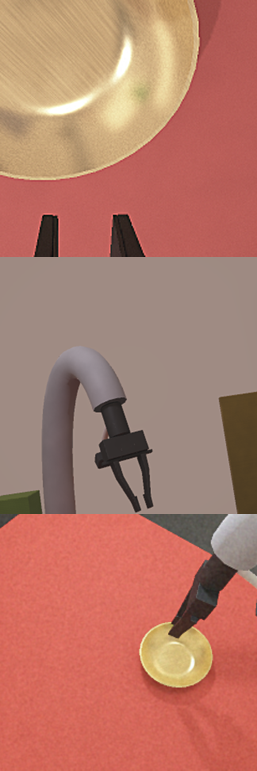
the bowl @ (47, 47) depth estimate = 242 mm.
depth of the spot at pixel (92, 127) = 274 mm.
the spot at pixel (119, 114) distance from viewpoint = 271 mm.
depth reading for the spot at pixel (251, 200) = 394 mm.
